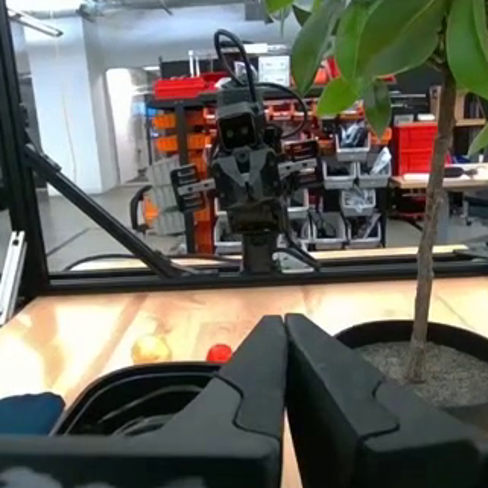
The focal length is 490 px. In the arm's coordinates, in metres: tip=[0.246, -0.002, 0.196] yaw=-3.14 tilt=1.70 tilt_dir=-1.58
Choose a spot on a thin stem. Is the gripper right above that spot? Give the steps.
Thin stem: at (421, 306)
Spot straight below the gripper: below the image
Error right in the image ≈ 0.104 m
Error up in the image ≈ 0.193 m
Image right, in the arm's axes = (cos(yaw), sin(yaw)) = (cos(-3.14), sin(-3.14)) = (-1.000, -0.002)
Image up, in the arm's axes = (-sin(yaw), cos(yaw)) = (0.002, -1.000)
Move = error right × image right + error up × image up = 0.104 × (-1.000, -0.002) + 0.193 × (0.002, -1.000) = (-0.104, -0.193) m
Goal = tip + move = (0.246, -0.002) + (-0.104, -0.193) = (0.142, -0.195) m
Distance to move = √((-0.104)² + (-0.193)²) = 0.219 m
Lined up (within 0.02 m)? 0.219 ≥ 0.02, so no
